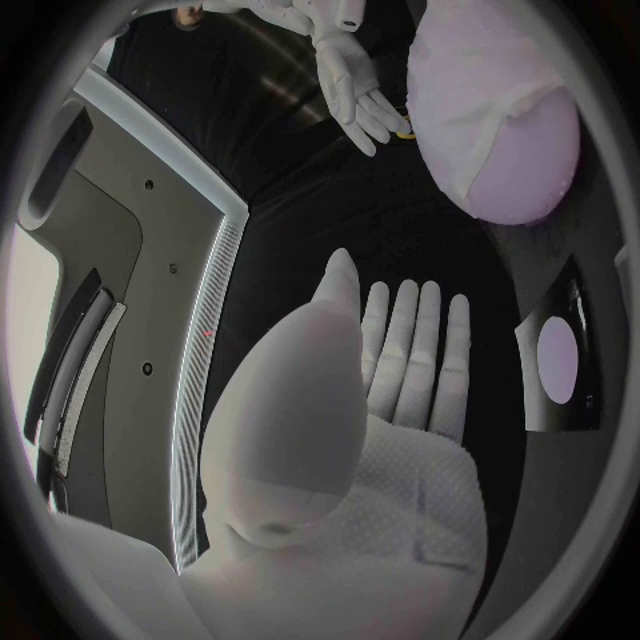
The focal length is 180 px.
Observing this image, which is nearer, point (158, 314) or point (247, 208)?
point (158, 314)

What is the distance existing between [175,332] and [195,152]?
3.809ft

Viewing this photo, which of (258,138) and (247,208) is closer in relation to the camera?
(258,138)

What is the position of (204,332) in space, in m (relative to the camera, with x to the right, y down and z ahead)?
(-0.901, 0.072, 1.229)

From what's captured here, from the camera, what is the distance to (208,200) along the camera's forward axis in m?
1.19

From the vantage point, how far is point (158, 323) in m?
0.97

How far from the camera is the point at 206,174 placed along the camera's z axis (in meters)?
1.13

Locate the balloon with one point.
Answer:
[495, 114]

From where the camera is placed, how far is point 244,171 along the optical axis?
1.23 metres

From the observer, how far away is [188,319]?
1.17 m

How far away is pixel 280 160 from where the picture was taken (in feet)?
3.75

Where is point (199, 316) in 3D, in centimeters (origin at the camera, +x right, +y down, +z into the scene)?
(-93.7, -2.7, 120.6)

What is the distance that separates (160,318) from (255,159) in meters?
1.18

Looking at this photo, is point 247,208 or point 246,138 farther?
point 247,208

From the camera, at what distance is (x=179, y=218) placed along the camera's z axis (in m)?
1.02

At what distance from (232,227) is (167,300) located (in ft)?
2.41

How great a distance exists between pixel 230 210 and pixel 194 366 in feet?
3.57

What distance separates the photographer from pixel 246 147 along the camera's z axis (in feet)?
3.41
